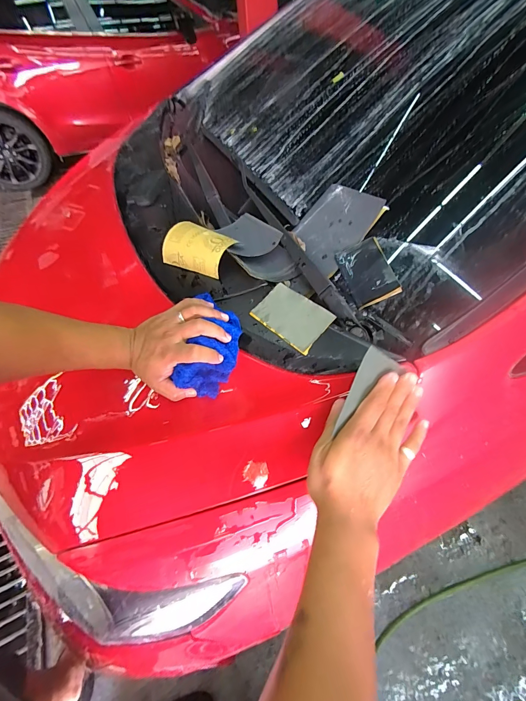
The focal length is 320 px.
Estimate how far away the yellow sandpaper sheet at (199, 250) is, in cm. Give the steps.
Edges: (164, 237), (221, 259)
Real size ≈ 10.9 cm
Size in the image = √((221 - 164)² + (259 - 237)²) = 61 px
Depth = focal length × real size / size in the image = 320 × 10.9 / 61 = 57.2 cm
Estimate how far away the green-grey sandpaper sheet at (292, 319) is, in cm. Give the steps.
Edges: (266, 295), (320, 336)
Real size ≈ 9.9 cm
Size in the image = √((320 - 266)² + (336 - 295)²) = 68 px
Depth = focal length × real size / size in the image = 320 × 9.9 / 68 = 46.6 cm
